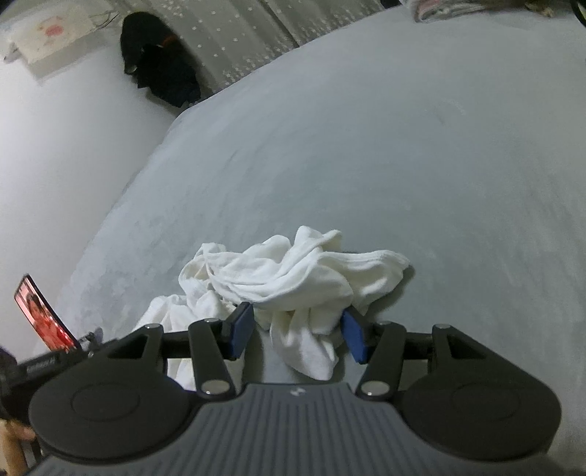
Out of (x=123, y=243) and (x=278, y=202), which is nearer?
(x=278, y=202)

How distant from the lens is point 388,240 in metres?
0.208

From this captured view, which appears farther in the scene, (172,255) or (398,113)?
(172,255)

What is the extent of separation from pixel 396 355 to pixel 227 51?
2679mm

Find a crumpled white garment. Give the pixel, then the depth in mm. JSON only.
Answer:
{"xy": [293, 278], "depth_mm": 150}

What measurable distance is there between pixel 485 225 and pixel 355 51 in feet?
2.159

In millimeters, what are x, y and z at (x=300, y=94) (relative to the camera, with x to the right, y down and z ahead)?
(12, -332, 549)

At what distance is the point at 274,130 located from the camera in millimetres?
483

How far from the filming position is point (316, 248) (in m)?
0.165

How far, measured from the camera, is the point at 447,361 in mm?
63

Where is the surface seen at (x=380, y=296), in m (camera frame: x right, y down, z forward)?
(0.053, 0.033, 0.164)

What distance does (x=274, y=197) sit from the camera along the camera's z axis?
0.340 metres

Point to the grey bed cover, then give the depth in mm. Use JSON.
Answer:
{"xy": [403, 146], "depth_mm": 265}

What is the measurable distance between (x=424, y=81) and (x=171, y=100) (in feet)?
8.104

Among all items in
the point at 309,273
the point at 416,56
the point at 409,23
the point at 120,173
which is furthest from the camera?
the point at 120,173

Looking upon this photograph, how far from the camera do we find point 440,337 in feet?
0.264

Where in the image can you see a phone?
(44, 319)

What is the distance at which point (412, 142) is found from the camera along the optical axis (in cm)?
26.1

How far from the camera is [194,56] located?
201.3 cm

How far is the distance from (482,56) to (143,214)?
840 millimetres
